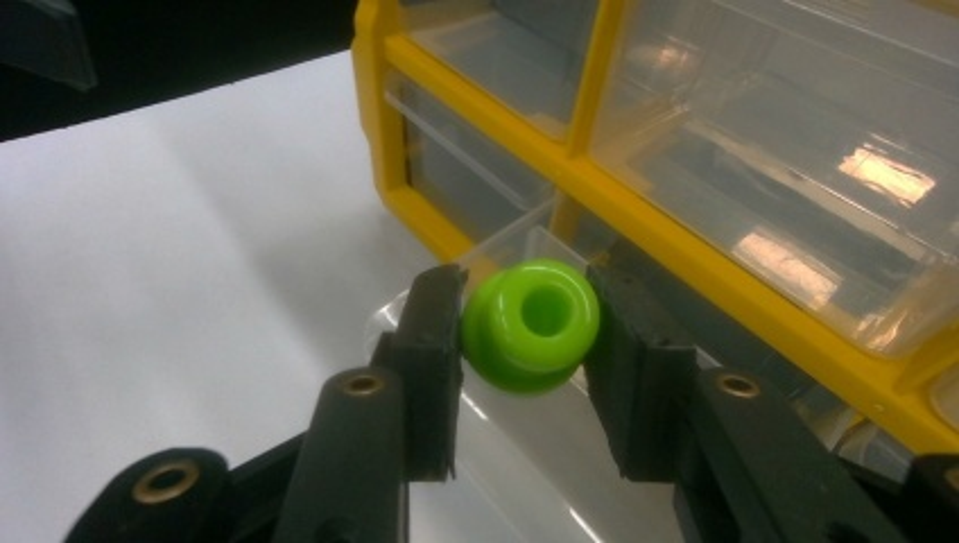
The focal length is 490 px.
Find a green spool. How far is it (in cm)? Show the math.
Location: (550, 290)
Endpoints: (481, 375), (580, 275)
Span in the image = √((580 - 481)² + (375 - 275)²) = 141 px
Real span ≈ 2.5 cm
Depth = focal length · real span / span in the image = 490 · 2.5 / 141 = 8.7 cm
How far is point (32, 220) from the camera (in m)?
0.30
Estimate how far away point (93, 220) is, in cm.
30.9
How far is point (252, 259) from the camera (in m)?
0.30
